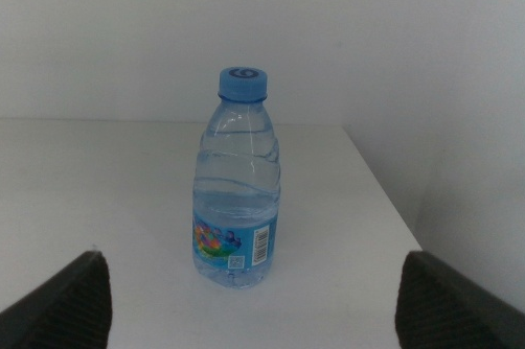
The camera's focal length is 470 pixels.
Query: Would a ruler show the bottle @ (237, 169) as wider than 2 inches? (Y/N)
Result: Y
